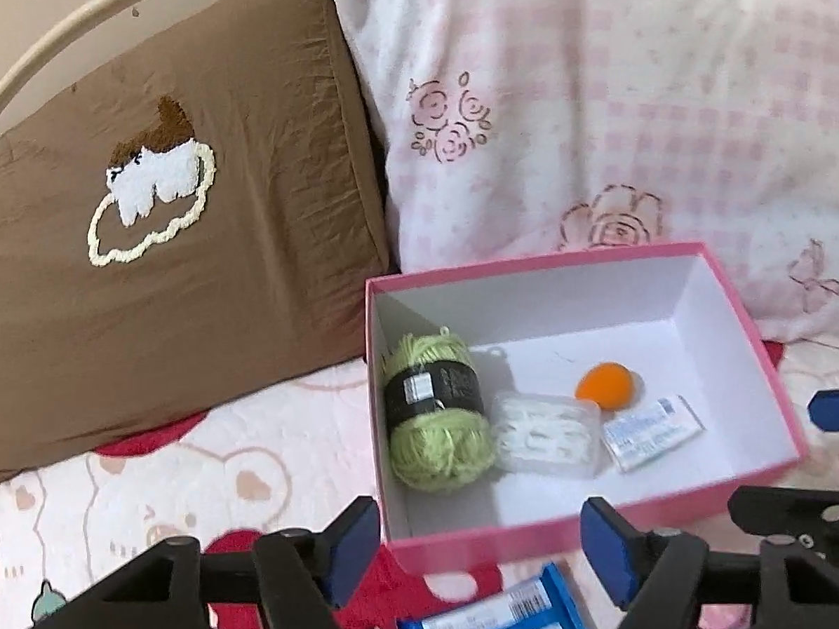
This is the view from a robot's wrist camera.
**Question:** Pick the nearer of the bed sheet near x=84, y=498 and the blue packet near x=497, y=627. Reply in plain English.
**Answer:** For the bed sheet near x=84, y=498 versus the blue packet near x=497, y=627, closer to the camera is the blue packet.

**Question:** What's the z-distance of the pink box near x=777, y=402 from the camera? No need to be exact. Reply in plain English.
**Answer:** The distance from the camera to the pink box near x=777, y=402 is 0.33 m.

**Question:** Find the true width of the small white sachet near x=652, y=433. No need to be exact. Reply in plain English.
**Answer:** The true width of the small white sachet near x=652, y=433 is 0.04 m.

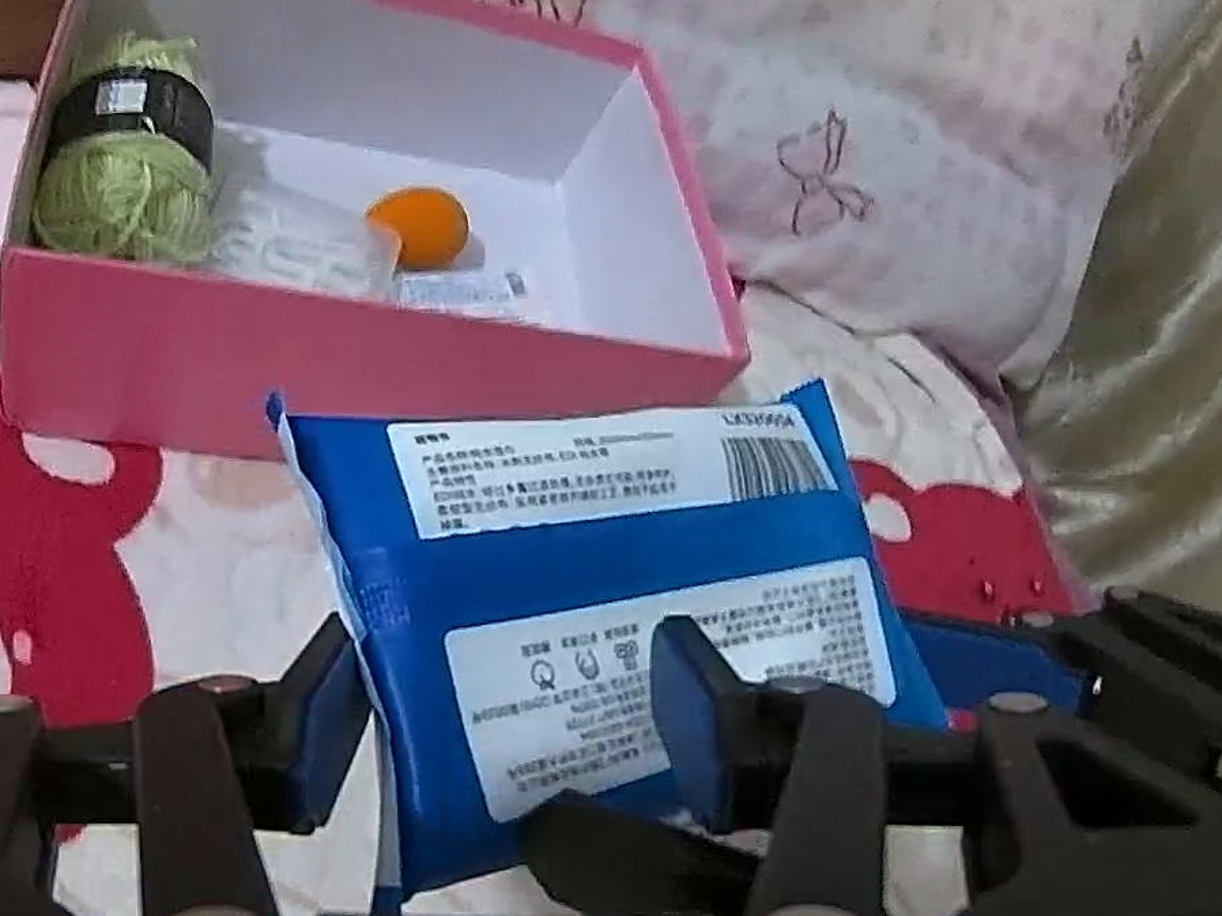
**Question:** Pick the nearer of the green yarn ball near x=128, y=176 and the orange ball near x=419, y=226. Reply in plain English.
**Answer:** For the green yarn ball near x=128, y=176 versus the orange ball near x=419, y=226, closer to the camera is the green yarn ball.

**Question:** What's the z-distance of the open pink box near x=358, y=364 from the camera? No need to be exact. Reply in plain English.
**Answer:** The distance from the camera to the open pink box near x=358, y=364 is 0.36 m.

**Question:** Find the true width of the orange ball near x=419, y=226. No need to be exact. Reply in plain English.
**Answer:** The true width of the orange ball near x=419, y=226 is 0.05 m.

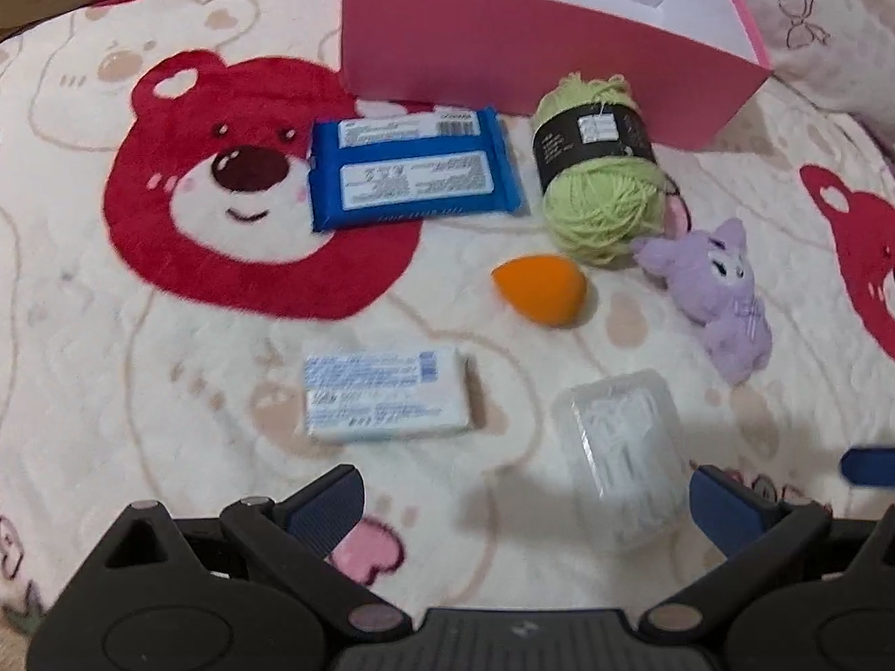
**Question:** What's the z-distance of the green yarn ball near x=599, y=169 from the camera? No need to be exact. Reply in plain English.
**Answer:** The distance from the camera to the green yarn ball near x=599, y=169 is 0.27 m.

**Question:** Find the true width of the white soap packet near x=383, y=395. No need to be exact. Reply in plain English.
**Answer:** The true width of the white soap packet near x=383, y=395 is 0.04 m.

